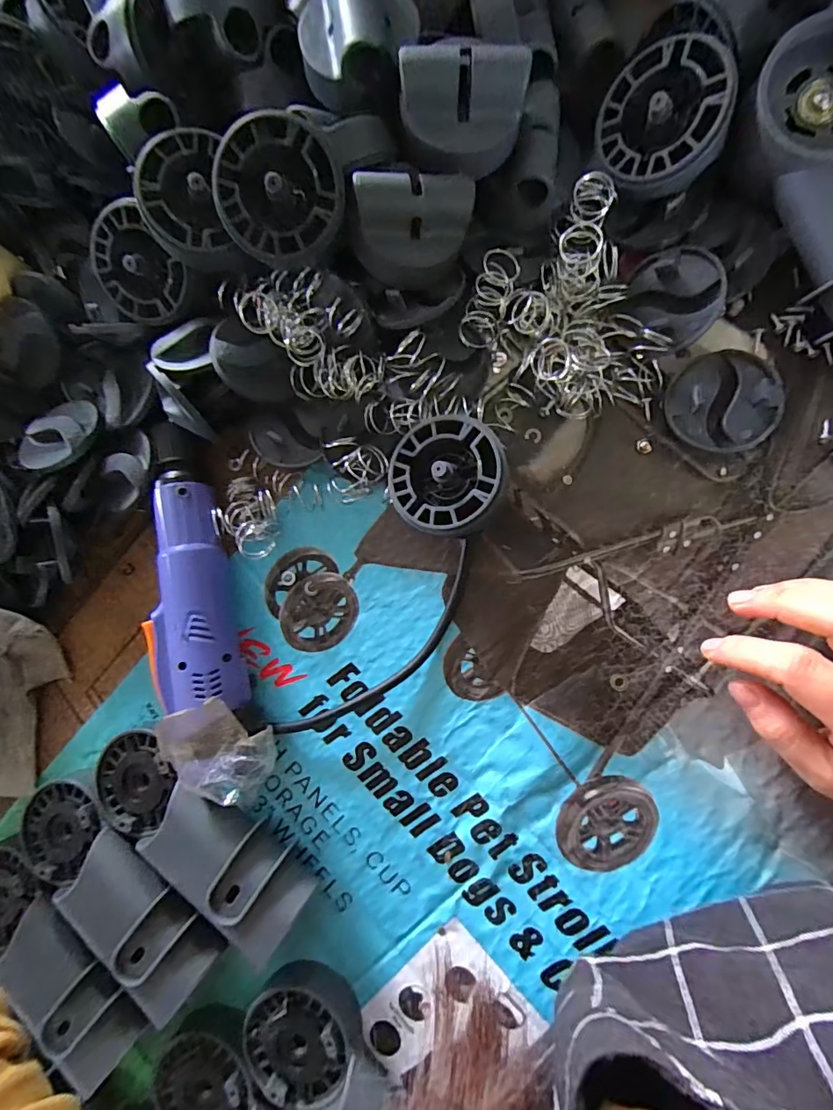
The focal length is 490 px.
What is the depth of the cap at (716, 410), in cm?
27.7
